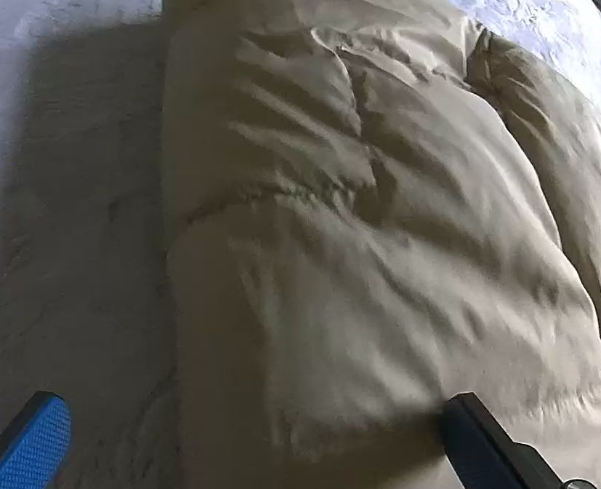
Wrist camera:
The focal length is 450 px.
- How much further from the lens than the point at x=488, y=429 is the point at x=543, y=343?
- 37 mm
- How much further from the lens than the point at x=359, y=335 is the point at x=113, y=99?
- 106 mm
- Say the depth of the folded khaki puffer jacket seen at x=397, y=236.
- 124 mm
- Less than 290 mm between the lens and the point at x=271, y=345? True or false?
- true
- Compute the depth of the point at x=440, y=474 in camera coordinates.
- 108 mm
